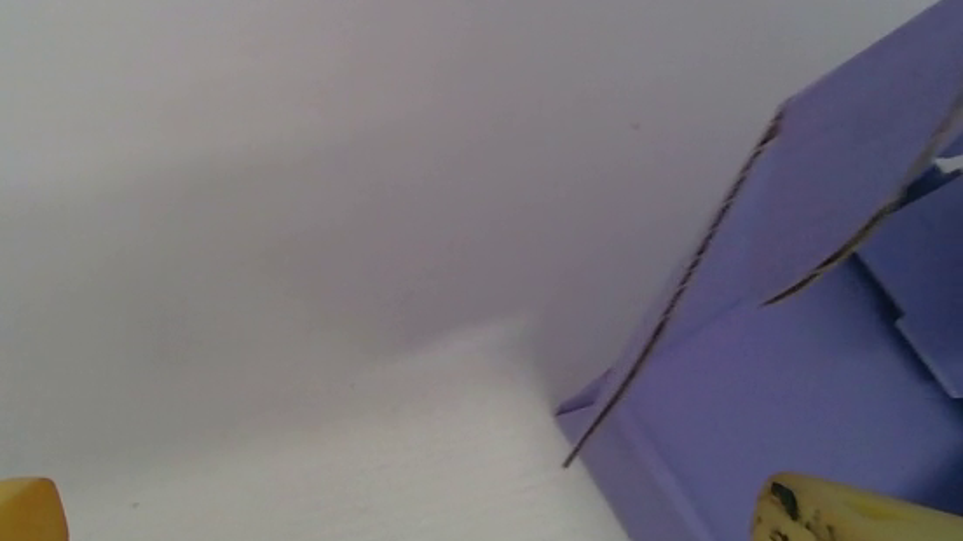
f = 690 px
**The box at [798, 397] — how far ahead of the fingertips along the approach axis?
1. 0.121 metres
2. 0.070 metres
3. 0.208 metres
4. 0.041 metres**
1.

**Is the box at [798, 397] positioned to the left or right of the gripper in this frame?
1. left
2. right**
2.

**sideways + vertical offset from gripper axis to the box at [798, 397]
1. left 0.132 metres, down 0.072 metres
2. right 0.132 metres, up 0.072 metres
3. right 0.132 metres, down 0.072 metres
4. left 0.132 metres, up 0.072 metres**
3.

